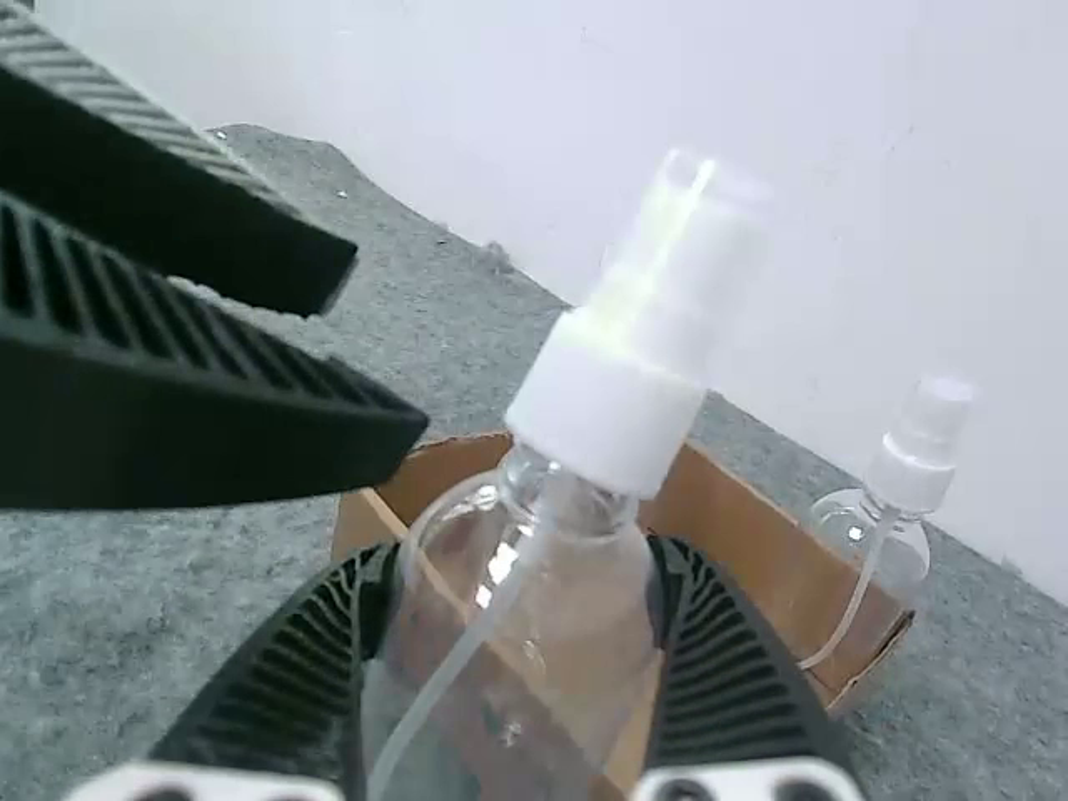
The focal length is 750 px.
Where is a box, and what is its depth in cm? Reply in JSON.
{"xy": [703, 508], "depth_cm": 32.8}
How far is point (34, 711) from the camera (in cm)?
21.3
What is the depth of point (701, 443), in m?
0.448
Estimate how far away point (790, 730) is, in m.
0.082
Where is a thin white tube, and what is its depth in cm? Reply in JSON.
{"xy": [888, 521], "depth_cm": 24.5}
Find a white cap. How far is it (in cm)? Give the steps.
Position in the image: (913, 466)
Opposite edges: (894, 507), (955, 378)
Apparent size = √((955 - 894)² + (507 - 378)²) = 143 px
True size ≈ 4.3 cm
Distance from the camera = focal length · true size / apparent size = 750 · 4.3 / 143 = 22.6 cm
